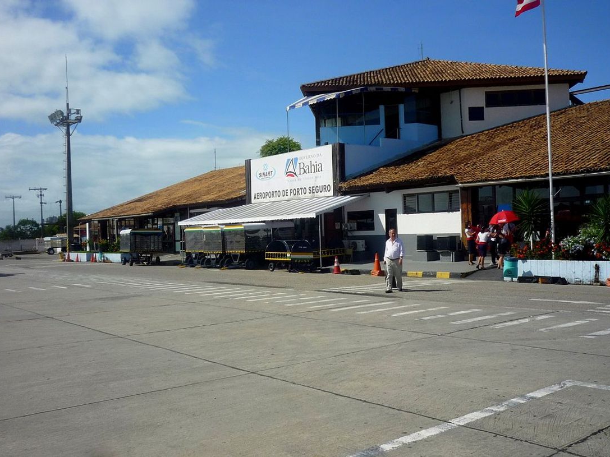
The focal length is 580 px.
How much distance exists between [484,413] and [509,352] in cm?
268

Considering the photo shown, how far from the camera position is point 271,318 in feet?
38.8

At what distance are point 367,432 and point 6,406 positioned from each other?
3984mm

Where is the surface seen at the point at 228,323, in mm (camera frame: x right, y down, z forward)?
(-1502, 1866, 11470)

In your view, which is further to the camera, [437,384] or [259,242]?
[259,242]

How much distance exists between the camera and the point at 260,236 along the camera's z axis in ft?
98.8

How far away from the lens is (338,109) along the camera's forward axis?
33.5m

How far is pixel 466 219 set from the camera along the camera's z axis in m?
25.2

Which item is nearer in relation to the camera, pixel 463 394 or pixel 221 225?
pixel 463 394

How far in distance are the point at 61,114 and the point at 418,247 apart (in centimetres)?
4908

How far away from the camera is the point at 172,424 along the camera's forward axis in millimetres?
5459

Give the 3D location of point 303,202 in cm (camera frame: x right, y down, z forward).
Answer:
(-9, -138, 3107)

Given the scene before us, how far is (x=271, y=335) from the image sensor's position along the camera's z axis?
9890 mm

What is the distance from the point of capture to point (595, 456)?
14.1ft

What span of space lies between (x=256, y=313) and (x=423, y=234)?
15.9m

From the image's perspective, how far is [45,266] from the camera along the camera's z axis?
42.8 metres

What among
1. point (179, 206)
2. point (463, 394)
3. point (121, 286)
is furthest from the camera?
point (179, 206)

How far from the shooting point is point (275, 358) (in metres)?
8.14

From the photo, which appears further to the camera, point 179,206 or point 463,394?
point 179,206

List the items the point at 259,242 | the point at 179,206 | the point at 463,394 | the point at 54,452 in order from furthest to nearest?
1. the point at 179,206
2. the point at 259,242
3. the point at 463,394
4. the point at 54,452

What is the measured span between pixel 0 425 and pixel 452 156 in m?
25.4

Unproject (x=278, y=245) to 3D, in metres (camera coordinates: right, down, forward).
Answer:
(-1.31, 0.82, 28.27)

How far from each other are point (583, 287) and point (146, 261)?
29877mm
